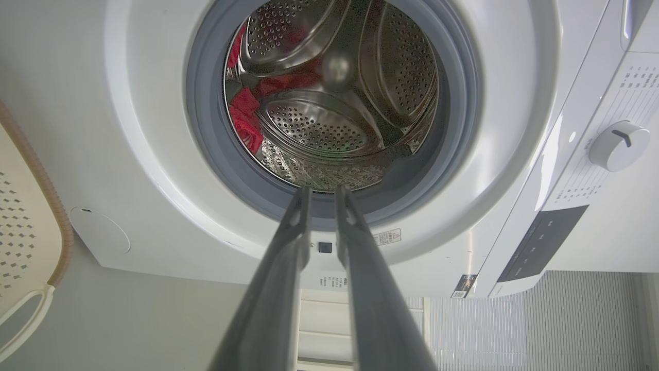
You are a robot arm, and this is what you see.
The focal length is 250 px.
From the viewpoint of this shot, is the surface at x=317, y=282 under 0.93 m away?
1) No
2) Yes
2)
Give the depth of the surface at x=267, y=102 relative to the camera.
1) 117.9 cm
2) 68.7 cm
2)
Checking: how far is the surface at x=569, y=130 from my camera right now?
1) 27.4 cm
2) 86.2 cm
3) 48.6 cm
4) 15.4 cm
1)
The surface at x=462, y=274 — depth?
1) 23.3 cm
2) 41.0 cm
2)
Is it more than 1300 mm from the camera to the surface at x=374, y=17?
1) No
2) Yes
1)
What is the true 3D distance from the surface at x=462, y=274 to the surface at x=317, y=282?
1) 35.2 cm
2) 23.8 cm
2)
